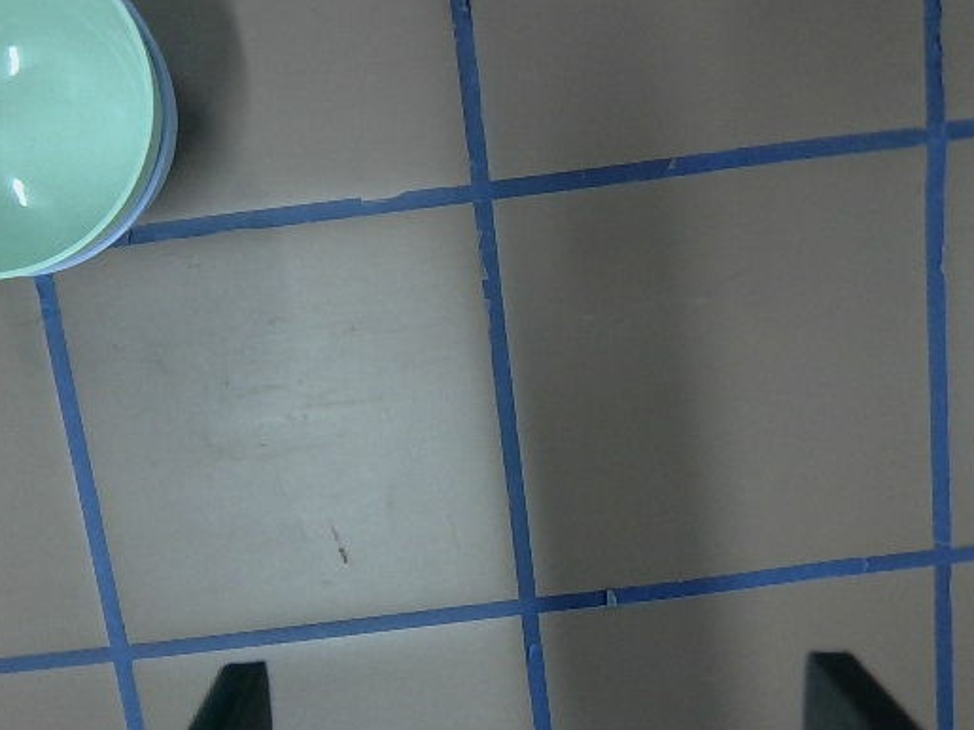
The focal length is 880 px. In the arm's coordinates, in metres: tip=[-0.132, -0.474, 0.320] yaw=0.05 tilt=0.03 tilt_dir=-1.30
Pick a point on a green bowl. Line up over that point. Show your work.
Green bowl: at (6, 89)
Going straight down, the gripper lands at: (485, 381)
Error right in the picture ~ -0.238 m
Error up in the picture ~ 0.158 m
Picture right, in the arm's axes = (cos(yaw), sin(yaw)) = (cos(0.05), sin(0.05)) = (0.999, 0.050)
Picture up, in the arm's axes = (-sin(yaw), cos(yaw)) = (-0.050, 0.999)
Move = error right * picture right + error up * picture up = -0.238 * (0.999, 0.050) + 0.158 * (-0.050, 0.999) = (-0.246, 0.146) m
New position = tip + move = (-0.132, -0.474) + (-0.246, 0.146) = (-0.378, -0.328) m
Distance to move = sqrt((-0.246)**2 + 0.146**2) = 0.286 m
Lined up to begin with (within 0.02 m)? 0.286 >= 0.02, so no
